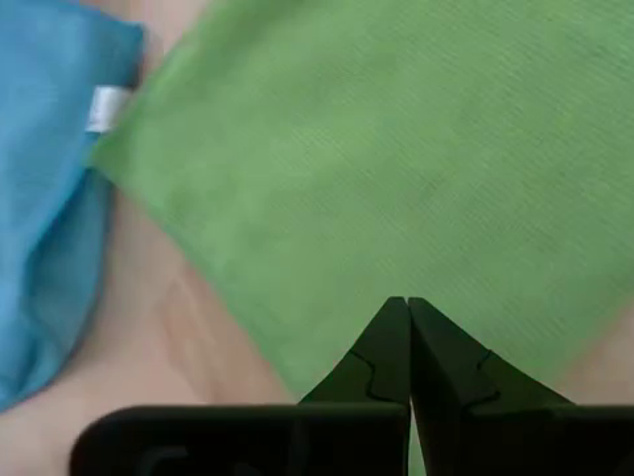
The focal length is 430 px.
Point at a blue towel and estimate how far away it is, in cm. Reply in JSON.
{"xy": [19, 198], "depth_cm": 18.6}
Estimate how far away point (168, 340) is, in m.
0.187
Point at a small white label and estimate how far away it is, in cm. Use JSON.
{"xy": [108, 109], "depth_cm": 19.6}
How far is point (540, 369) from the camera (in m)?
0.126
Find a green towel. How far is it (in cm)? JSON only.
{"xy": [455, 158], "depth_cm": 13.9}
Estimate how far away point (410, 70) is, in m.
0.150
